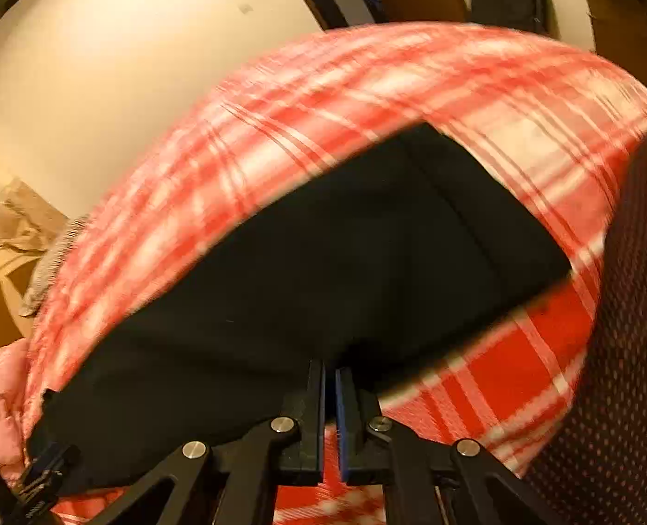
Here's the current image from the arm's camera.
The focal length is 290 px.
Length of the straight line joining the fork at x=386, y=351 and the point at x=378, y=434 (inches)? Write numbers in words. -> no fork in view
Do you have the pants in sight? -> yep
